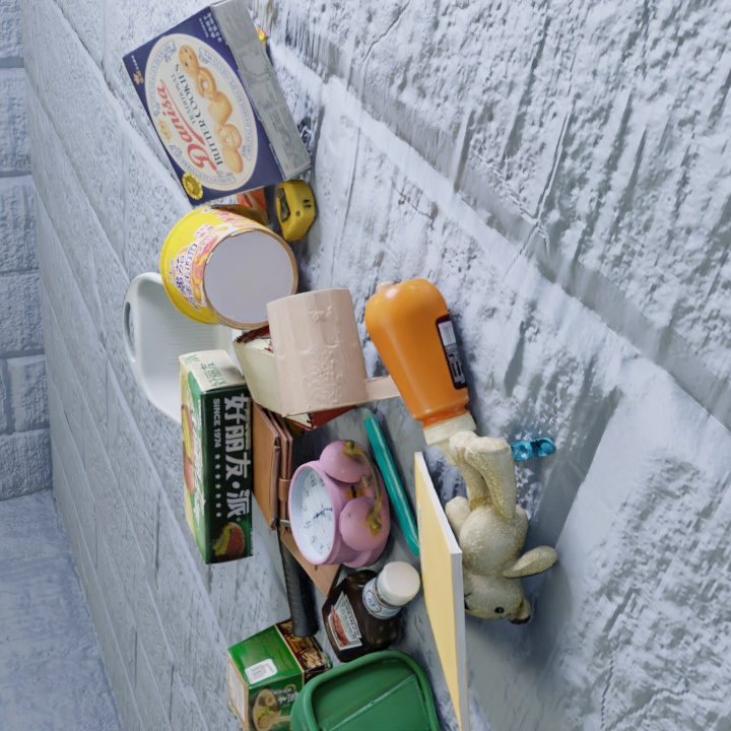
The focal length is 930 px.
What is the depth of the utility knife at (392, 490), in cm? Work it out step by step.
Opposite edges: (365, 407), (419, 552)
Real size across the line of sight ≈ 14.6 cm
Apparent size = √((419 − 365)² + (552 − 407)²) = 155 px
Distance = focal length × real size ÷ apparent size = 930 × 14.6 ÷ 155 = 87.6 cm
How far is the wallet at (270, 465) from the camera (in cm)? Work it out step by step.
Opposite edges: (273, 414), (273, 528)
Real size across the line of sight ≈ 13.0 cm
Apparent size = 528 − 414 = 114 px
Distance = focal length × real size ÷ apparent size = 930 × 13.0 ÷ 114 = 106.1 cm
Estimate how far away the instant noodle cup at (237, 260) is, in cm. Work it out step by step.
Opposite edges: (159, 268), (298, 268)
Real size across the line of sight ≈ 15.1 cm
Apparent size = 298 − 159 = 139 px
Distance = focal length × real size ÷ apparent size = 930 × 15.1 ÷ 139 = 101.0 cm
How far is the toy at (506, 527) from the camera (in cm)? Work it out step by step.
Opposite edges: (475, 432), (515, 624)
Real size across the line of sight ≈ 14.4 cm
Apparent size = √((515 − 475)² + (624 − 432)²) = 196 px
Distance = focal length × real size ÷ apparent size = 930 × 14.4 ÷ 196 = 68.3 cm
